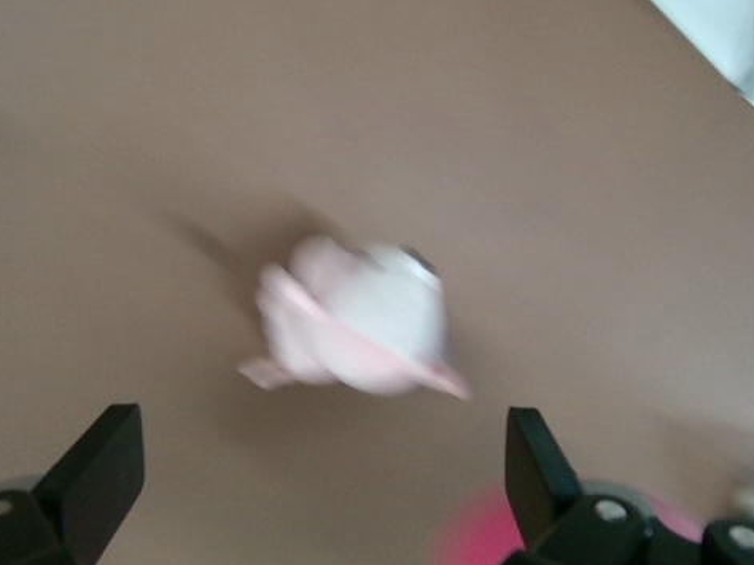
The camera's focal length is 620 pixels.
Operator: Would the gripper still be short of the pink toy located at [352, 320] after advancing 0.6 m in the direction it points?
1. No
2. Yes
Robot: 1
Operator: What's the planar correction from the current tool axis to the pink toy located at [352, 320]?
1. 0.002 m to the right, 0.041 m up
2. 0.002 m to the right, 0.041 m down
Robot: 2
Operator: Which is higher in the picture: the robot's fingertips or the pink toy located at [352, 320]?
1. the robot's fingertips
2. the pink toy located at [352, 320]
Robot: 2
